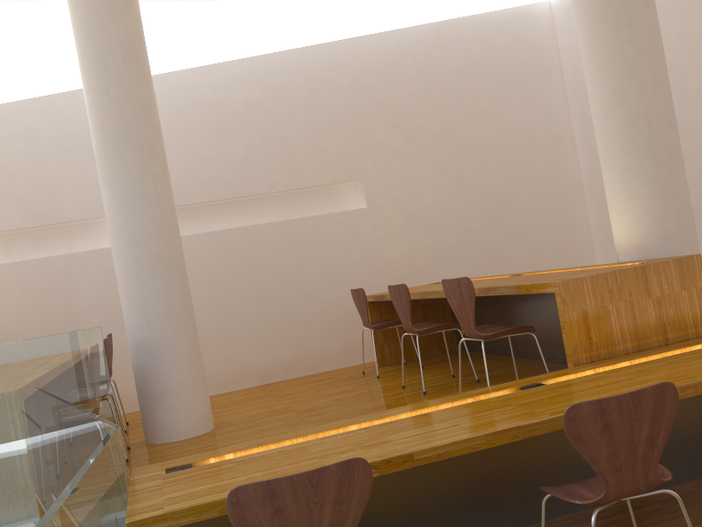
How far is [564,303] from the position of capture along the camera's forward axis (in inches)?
133

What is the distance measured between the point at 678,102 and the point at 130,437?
190 inches

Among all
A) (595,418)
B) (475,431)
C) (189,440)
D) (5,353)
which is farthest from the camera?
(189,440)

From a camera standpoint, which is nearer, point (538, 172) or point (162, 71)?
point (162, 71)

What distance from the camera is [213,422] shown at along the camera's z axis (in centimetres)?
509

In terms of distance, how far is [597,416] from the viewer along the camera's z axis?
7.22 feet

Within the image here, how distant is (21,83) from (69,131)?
58 centimetres

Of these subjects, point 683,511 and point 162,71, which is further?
point 162,71

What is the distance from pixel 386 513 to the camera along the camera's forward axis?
10.1ft

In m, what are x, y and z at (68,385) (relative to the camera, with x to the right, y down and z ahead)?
(-1.04, 0.45, 2.82)

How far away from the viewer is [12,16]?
239 inches

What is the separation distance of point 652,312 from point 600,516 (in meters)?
0.94

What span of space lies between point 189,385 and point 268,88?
3.15 metres

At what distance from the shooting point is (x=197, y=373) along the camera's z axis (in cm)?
475

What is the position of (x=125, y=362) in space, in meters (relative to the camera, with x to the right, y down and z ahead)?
(-1.87, 0.82, 6.40)

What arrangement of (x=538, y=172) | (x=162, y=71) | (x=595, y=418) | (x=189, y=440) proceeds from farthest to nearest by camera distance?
(x=538, y=172) > (x=162, y=71) > (x=189, y=440) > (x=595, y=418)

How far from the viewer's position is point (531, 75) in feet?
24.6

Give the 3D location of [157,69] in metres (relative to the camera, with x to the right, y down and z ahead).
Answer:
(-1.68, -1.68, 6.73)

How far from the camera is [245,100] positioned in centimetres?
678

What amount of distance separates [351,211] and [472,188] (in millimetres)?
1214

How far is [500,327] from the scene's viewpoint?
13.6ft

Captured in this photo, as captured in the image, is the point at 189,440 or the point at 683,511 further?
the point at 189,440

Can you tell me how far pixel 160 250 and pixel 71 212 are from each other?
206 cm
